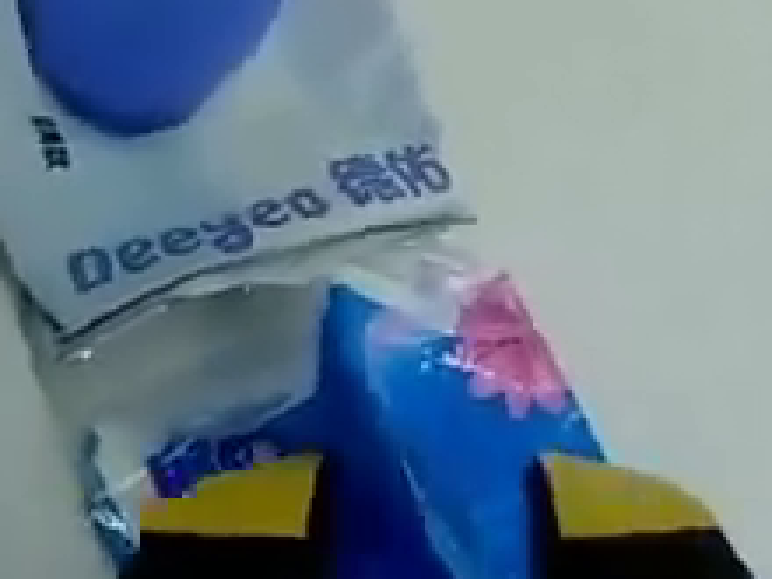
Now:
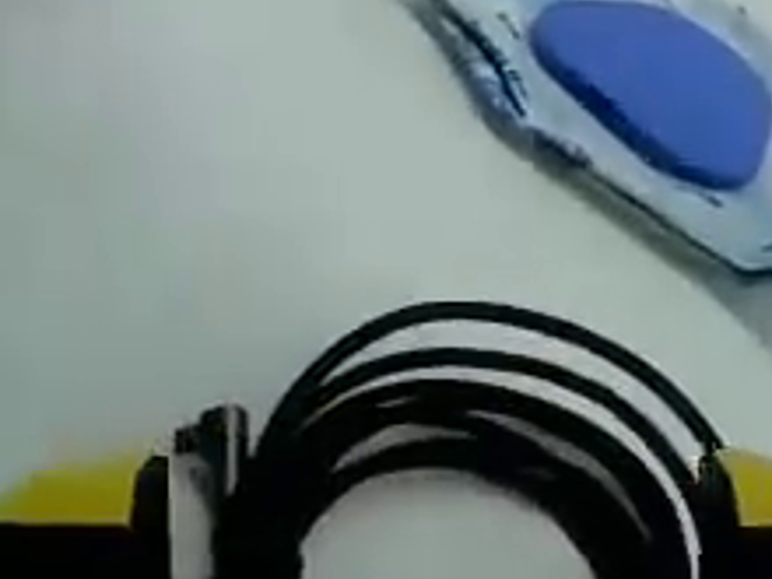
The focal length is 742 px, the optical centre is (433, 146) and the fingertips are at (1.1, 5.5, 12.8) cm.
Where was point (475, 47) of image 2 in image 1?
out of view
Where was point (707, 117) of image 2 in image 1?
[142, 16]
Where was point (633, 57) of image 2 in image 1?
out of view
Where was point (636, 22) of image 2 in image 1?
out of view
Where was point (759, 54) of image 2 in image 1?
out of view
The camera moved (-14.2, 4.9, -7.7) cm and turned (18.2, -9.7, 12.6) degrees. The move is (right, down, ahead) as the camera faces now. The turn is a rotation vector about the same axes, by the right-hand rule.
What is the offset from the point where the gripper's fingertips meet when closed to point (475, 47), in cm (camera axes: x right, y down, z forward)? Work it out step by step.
Match in image 1: out of view, so can't triangulate
Estimated depth ≈ 28.8 cm
Right of the camera = (x - centre x) * depth / focal length = (475 - 433) * 28.8 / 742 = 1.6 cm
Down from the camera = (y - centre y) * depth / focal length = (47 - 146) * 28.8 / 742 = -3.8 cm
From the fingertips = (right, down, depth) - fingertips = (1.6, -3.8, 28.8) - (1.1, 5.5, 12.8) = (0.5, -9.3, 16.0) cm
Between the fingers? no
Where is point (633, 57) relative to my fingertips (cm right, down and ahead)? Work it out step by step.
Match in image 1: out of view, so can't triangulate
Estimated depth ≈ 28.3 cm
Right of the camera ≈ 7.9 cm
Down from the camera ≈ -3.5 cm
From the fingertips = (right, down, depth) - fingertips = (7.9, -3.5, 28.3) - (1.1, 5.5, 12.8) = (6.8, -9.0, 15.5) cm
Between the fingers? no
